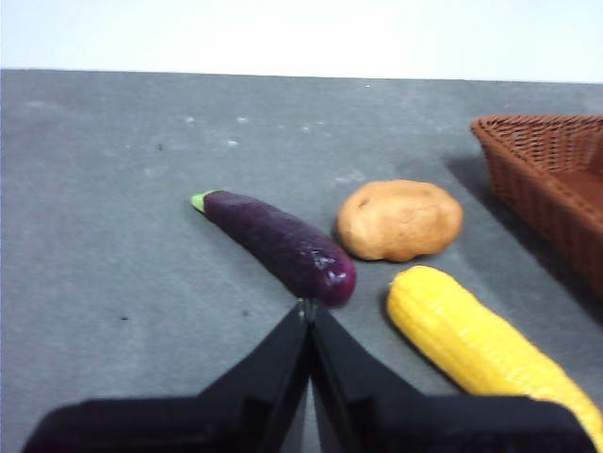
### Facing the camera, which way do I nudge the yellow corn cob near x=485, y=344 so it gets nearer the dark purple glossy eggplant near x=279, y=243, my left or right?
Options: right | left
right

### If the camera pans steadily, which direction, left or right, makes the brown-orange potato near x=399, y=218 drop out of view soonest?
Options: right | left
left

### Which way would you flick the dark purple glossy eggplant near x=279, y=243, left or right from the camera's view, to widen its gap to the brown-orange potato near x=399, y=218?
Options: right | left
left

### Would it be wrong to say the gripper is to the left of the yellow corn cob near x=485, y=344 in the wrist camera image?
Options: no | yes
no

